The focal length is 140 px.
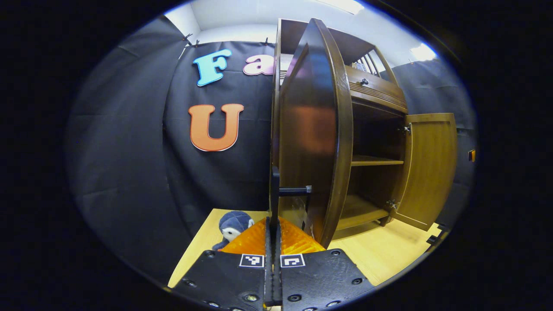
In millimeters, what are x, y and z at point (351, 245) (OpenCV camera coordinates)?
(268, 349, 336)

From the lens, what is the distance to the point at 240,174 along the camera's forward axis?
70.1 centimetres

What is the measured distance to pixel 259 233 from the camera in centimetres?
10.3

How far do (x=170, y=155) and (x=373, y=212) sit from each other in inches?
41.74

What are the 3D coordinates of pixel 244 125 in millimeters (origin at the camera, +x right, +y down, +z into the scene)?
(-159, -189, 680)

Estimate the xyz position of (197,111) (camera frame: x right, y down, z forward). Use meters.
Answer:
(-0.413, -0.279, 0.615)

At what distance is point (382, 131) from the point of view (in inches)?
19.59

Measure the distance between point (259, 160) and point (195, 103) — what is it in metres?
0.51

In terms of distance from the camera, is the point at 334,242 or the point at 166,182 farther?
the point at 166,182

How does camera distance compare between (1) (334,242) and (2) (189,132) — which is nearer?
(1) (334,242)

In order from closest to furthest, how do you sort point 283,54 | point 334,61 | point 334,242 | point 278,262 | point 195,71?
1. point 278,262
2. point 334,61
3. point 283,54
4. point 334,242
5. point 195,71

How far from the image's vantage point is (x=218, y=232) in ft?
1.42

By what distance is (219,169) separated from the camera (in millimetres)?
676

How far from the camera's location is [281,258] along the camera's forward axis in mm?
62

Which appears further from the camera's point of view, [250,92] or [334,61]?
[250,92]

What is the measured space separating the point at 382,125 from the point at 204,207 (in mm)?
1068

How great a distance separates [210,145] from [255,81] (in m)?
0.48

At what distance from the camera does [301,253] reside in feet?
0.21

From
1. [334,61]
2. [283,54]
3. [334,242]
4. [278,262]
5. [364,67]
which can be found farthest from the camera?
[364,67]

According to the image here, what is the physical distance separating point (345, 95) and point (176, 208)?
83.5cm

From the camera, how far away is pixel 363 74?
12.43 inches

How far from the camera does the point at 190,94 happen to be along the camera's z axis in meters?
0.59

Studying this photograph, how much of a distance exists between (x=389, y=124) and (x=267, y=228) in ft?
2.15
